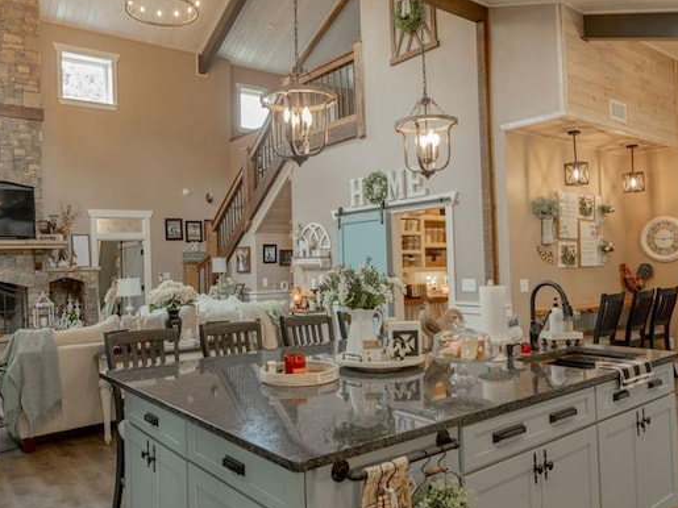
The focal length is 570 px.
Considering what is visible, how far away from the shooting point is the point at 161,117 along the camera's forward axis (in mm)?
11190

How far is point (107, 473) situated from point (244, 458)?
2933 millimetres

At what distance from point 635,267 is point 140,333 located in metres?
6.50

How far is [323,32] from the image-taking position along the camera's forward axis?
10.5m

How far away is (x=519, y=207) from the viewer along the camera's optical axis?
604 cm

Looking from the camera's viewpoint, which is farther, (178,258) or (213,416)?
(178,258)

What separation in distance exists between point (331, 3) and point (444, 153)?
216 inches

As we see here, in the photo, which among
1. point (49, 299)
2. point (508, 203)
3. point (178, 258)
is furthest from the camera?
point (178, 258)

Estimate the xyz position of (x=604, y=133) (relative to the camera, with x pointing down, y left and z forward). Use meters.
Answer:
(-1.29, -2.85, 6.14)

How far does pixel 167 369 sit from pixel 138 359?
1.41 feet

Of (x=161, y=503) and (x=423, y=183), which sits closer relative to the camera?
(x=161, y=503)

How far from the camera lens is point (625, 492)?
9.29ft

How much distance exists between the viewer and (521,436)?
230 centimetres

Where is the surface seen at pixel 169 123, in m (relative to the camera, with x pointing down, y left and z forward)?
(-2.61, 3.39, 11.29)

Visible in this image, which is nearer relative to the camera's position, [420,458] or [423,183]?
[420,458]

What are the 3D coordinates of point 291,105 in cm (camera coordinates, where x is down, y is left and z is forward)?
(-94, 30, 360)

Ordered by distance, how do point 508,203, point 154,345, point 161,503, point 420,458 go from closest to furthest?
point 420,458
point 161,503
point 154,345
point 508,203

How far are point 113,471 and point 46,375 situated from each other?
1109 mm

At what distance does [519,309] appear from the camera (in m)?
5.97

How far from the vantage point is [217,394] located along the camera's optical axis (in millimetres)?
2425

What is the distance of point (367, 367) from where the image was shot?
9.14 ft

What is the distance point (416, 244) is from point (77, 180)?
20.1 feet

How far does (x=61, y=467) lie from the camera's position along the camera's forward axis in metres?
4.40
